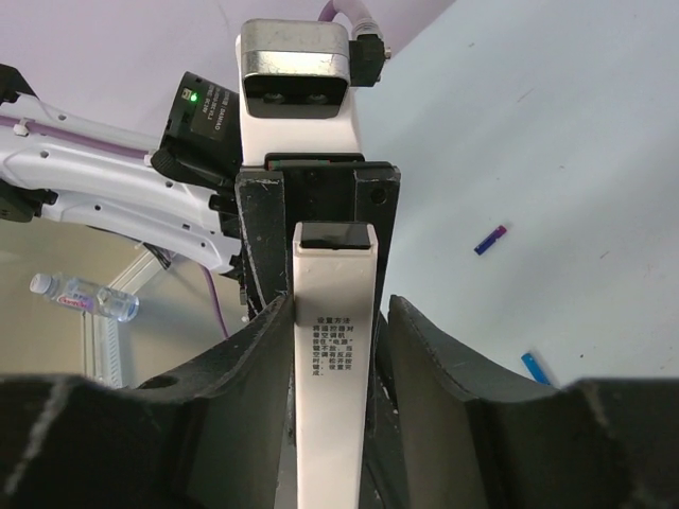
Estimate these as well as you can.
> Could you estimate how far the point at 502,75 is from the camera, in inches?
22.3 inches, roughly.
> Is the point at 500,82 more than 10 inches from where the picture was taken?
yep
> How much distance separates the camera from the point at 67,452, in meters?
The depth is 0.033 meters.
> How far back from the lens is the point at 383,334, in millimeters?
That's 522 millimeters.
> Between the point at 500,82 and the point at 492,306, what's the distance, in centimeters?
31.6 centimeters or so.
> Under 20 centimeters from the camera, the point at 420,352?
yep
